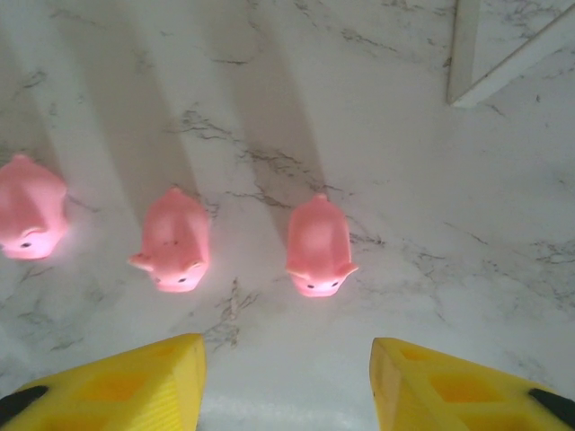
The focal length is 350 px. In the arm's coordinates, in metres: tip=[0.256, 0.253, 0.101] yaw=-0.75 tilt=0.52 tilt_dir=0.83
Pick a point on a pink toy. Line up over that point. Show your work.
Pink toy: pixel (320, 265)
Where the gripper would land: (290, 304)
Offset right in the image ≈ 0.013 m
Offset up in the image ≈ 0.021 m
Image right, in the arm's axes = (cos(yaw), sin(yaw)) = (cos(-0.75), sin(-0.75)) = (0.732, -0.682)
Image up, in the arm's axes = (-sin(yaw), cos(yaw)) = (0.682, 0.732)
Move = offset right · image right + offset up · image up = 0.013 · (0.732, -0.682) + 0.021 · (0.682, 0.732) = (0.024, 0.007) m
New position = tip + move = (0.256, 0.253) + (0.024, 0.007) = (0.280, 0.260) m
Distance to move = √(0.024² + 0.007²) = 0.025 m
Lined up to begin with (within 0.02 m)? 0.025 ≥ 0.02, so no
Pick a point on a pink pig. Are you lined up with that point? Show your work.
Pink pig: pixel (32, 193)
Where the gripper would land: (290, 304)
Offset right in the image ≈ -0.118 m
Offset up in the image ≈ 0.052 m
Image right, in the arm's axes = (cos(yaw), sin(yaw)) = (cos(-0.75), sin(-0.75)) = (0.732, -0.682)
Image up, in the arm's axes = (-sin(yaw), cos(yaw)) = (0.682, 0.732)
Move = offset right · image right + offset up · image up = -0.118 · (0.732, -0.682) + 0.052 · (0.682, 0.732) = (-0.051, 0.119) m
New position = tip + move = (0.256, 0.253) + (-0.051, 0.119) = (0.205, 0.372) m
Distance to move = √((-0.051)² + 0.119²) = 0.129 m
Lined up (within 0.02 m)? 0.129 ≥ 0.02, so no
